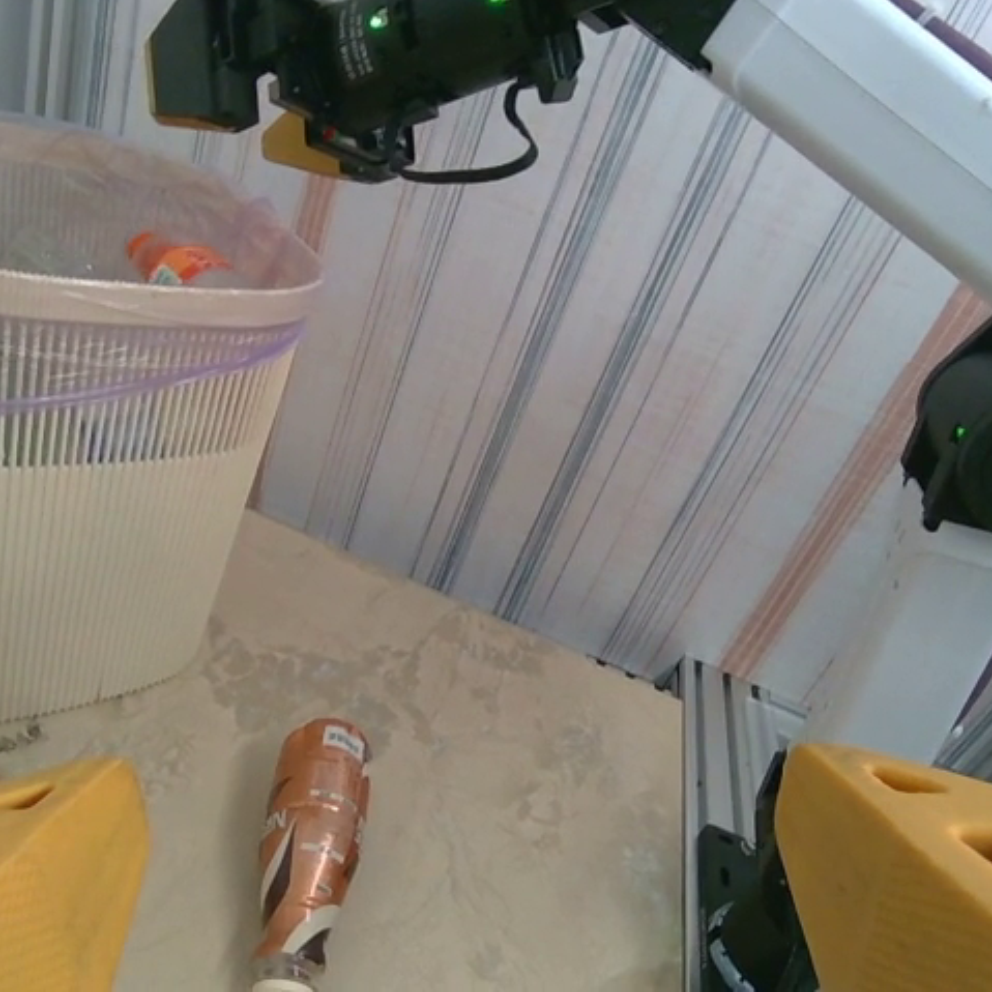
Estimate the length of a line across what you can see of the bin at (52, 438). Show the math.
Actual size ≈ 37.5 cm
Opposite edges: (36, 122), (136, 689)
Apparent size = √((136 − 36)² + (689 − 122)²) = 576 px
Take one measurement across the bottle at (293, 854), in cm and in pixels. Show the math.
Actual size ≈ 5.5 cm
Opposite edges: (259, 849), (357, 865)
Apparent size = √((357 − 259)² + (865 − 849)²) = 99 px
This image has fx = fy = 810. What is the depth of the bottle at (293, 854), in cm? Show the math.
Distance from the camera = focal length × actual size ÷ apparent size = 810 × 5.5 ÷ 99 = 45.0 cm
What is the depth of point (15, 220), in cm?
53.3
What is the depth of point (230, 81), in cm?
36.4
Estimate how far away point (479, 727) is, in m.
0.624
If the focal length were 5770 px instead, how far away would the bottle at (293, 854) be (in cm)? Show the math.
Distance from the camera = focal length × actual size ÷ apparent size = 5770 × 5.5 ÷ 99 = 320.6 cm
